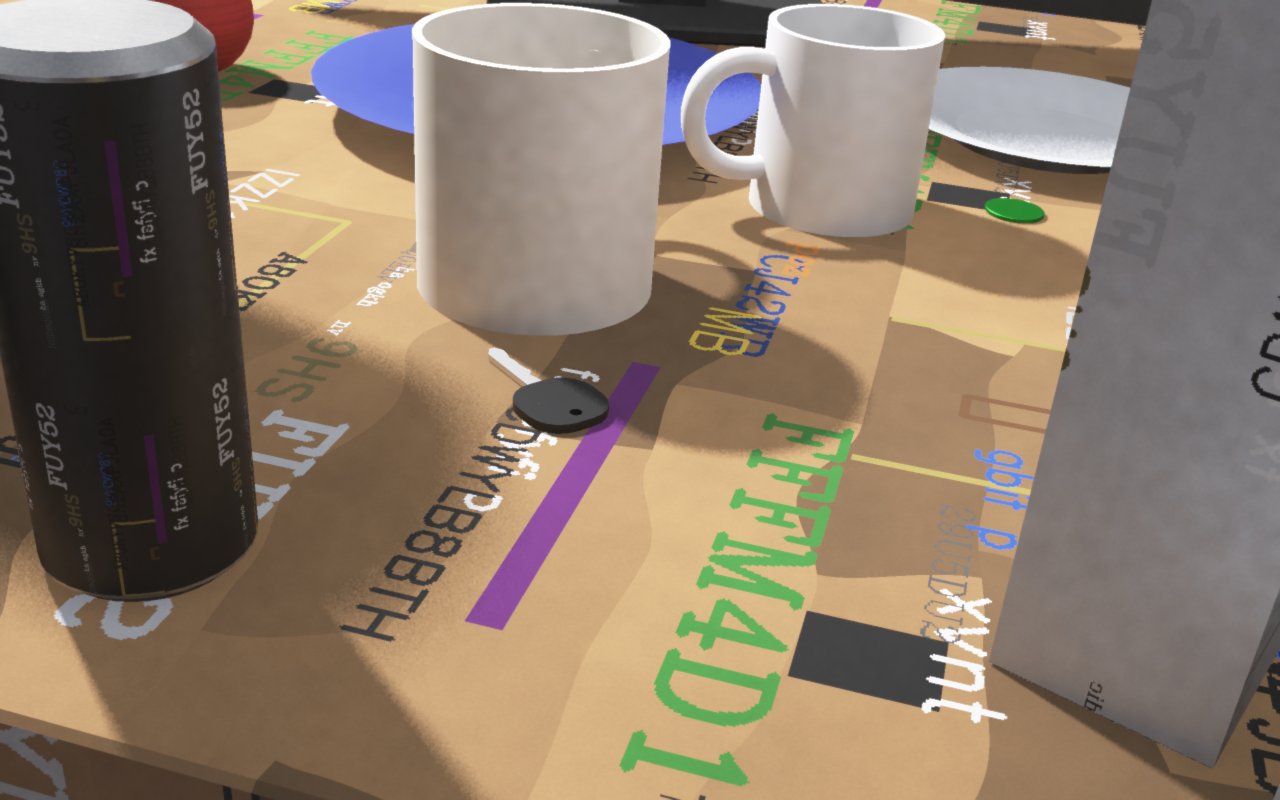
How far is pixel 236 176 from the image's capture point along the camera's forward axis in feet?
1.894

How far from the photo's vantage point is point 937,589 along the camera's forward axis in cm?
35.4

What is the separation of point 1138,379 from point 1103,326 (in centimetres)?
1.3

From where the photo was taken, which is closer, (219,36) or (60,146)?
(60,146)

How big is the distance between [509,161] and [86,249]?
0.178 metres

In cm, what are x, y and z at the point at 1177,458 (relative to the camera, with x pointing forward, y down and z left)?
(28.0, 1.2, -11.1)

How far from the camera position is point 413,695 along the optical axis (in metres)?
0.306

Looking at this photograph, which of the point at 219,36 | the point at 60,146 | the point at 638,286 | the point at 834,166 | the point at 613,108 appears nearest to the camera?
the point at 60,146

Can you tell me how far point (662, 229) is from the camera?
1.826 feet

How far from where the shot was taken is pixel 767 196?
1.875 feet

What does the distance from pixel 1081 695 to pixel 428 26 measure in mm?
303

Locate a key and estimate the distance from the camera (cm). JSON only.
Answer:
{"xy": [552, 399], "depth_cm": 42.1}

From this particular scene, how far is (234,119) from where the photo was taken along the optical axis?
25.24 inches

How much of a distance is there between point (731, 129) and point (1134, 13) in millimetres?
497

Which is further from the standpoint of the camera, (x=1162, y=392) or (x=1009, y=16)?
(x=1009, y=16)

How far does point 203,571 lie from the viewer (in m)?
0.328

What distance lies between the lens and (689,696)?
0.312m

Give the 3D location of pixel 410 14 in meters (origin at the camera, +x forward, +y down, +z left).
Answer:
(0.833, -0.237, 0.141)

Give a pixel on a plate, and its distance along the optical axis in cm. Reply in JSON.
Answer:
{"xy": [1031, 117], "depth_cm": 71.5}
